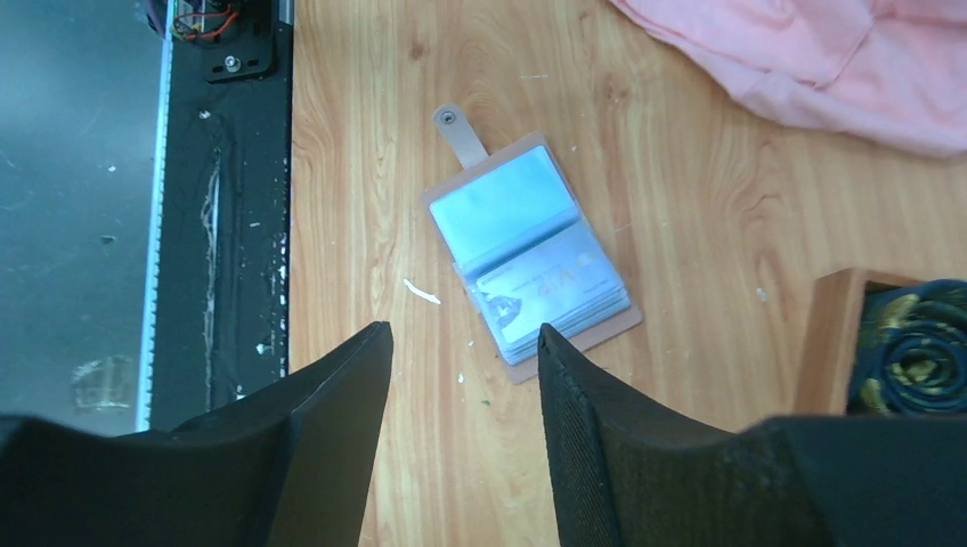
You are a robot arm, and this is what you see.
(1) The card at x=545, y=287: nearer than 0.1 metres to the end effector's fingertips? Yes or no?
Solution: no
